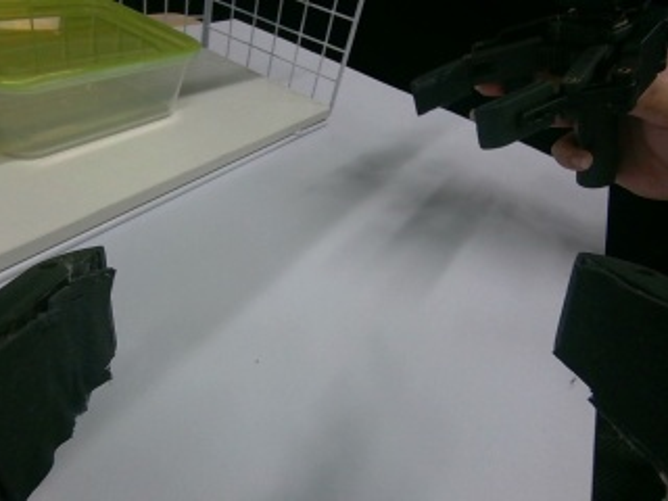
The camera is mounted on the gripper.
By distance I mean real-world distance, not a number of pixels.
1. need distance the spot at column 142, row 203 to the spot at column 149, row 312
approximately 77 mm
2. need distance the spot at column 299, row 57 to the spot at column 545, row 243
approximately 350 mm
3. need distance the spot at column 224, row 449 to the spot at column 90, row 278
approximately 112 mm
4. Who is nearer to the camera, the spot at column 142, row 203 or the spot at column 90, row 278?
the spot at column 90, row 278
